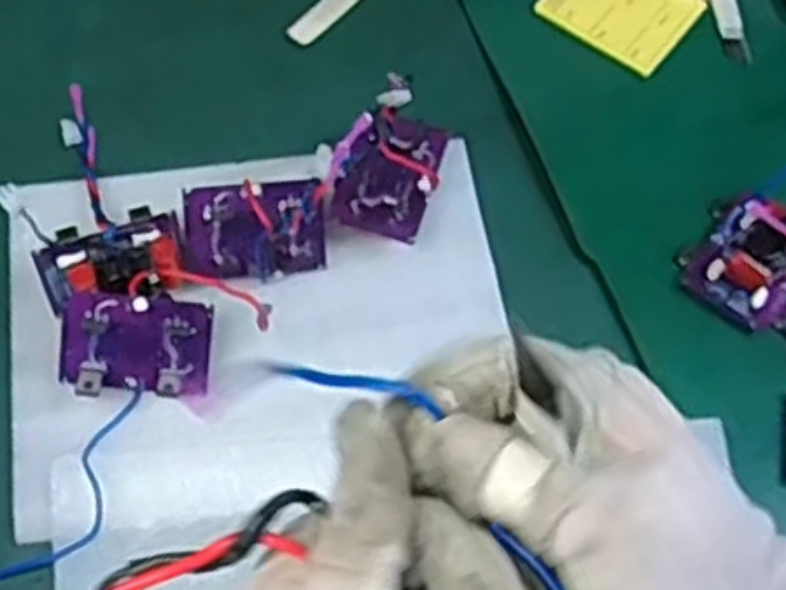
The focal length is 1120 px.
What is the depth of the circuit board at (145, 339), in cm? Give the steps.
Endpoints: (60, 345), (211, 345)
True size: about 9.9 cm
Size in the image = 211 - 60 = 151 px
Depth = focal length * true size / size in the image = 1120 * 9.9 / 151 = 73.4 cm
